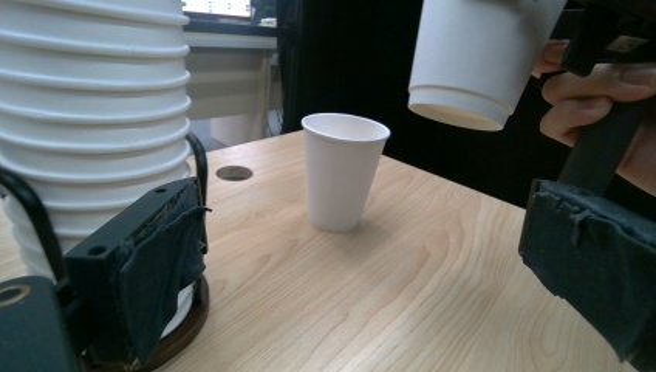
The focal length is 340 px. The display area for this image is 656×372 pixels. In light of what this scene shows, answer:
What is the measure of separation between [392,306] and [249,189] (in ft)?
0.761

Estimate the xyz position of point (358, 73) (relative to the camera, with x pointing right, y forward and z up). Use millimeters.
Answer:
(129, 1416, 473)

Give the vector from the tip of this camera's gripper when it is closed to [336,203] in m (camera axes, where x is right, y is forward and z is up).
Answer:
(0.000, 0.230, -0.011)

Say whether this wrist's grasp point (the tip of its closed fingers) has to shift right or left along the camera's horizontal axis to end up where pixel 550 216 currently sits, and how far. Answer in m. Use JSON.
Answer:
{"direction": "right", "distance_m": 0.044}

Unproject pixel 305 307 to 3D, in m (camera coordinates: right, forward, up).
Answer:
(-0.017, 0.263, -0.095)

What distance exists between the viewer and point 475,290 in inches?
11.99

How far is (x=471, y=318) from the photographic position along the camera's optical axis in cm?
27.3

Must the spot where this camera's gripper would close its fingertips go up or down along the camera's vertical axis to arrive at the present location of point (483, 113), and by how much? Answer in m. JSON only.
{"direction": "up", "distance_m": 0.047}

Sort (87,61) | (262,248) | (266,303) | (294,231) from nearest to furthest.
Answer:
(87,61) → (266,303) → (262,248) → (294,231)

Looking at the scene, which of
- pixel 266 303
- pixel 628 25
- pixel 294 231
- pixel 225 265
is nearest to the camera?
pixel 628 25

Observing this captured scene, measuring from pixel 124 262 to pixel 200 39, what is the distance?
1.751 meters

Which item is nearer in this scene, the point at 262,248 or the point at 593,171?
the point at 593,171

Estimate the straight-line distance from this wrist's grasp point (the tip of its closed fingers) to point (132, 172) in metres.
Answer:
0.111

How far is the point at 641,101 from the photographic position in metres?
0.175

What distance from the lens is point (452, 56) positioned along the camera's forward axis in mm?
181

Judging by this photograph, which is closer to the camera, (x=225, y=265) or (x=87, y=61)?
(x=87, y=61)

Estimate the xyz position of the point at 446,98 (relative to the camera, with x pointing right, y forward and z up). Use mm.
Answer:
(66, 186, 49)

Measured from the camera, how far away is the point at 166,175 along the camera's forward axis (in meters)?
0.175

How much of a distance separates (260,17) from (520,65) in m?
2.152

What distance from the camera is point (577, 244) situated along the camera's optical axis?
2.89 inches

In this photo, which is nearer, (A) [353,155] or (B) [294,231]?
(A) [353,155]

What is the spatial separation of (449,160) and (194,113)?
1.251m

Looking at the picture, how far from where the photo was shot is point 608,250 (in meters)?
0.067

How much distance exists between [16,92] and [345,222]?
0.915 feet

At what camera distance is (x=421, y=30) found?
0.199 meters

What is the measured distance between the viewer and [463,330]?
0.261 metres

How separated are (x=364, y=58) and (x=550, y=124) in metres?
1.254
